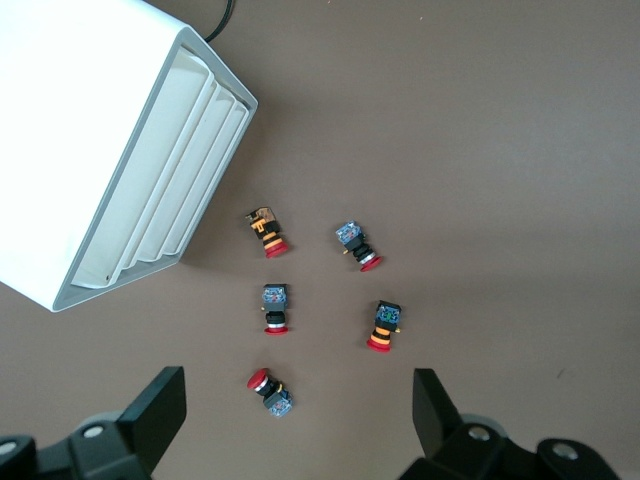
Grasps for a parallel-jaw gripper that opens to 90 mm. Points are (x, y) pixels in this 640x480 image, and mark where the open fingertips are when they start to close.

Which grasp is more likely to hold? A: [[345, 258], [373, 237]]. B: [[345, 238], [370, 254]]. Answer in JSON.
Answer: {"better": "A", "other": "too_narrow"}

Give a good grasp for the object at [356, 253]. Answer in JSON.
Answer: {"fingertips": [[343, 254], [371, 236]]}

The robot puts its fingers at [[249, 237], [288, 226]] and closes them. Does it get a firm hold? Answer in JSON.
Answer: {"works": true}

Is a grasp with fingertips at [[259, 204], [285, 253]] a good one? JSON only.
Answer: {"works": true}

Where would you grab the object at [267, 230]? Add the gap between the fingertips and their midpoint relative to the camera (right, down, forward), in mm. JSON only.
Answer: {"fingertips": [[255, 238], [284, 222]], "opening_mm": 53, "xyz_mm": [-84, -22, 614]}

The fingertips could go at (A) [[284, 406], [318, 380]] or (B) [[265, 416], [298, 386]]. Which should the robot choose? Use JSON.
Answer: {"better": "B", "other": "finger_hits_object"}

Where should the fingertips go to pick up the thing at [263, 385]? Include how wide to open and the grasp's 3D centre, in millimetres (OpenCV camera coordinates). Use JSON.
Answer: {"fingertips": [[256, 403], [290, 377]], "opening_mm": 75, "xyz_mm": [-84, 246, 649]}

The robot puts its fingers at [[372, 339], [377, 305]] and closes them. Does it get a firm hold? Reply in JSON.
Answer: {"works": false, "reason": "too_narrow"}

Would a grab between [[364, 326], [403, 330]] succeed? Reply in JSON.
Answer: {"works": true}

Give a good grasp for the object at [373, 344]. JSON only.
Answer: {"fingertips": [[367, 320], [402, 329]]}

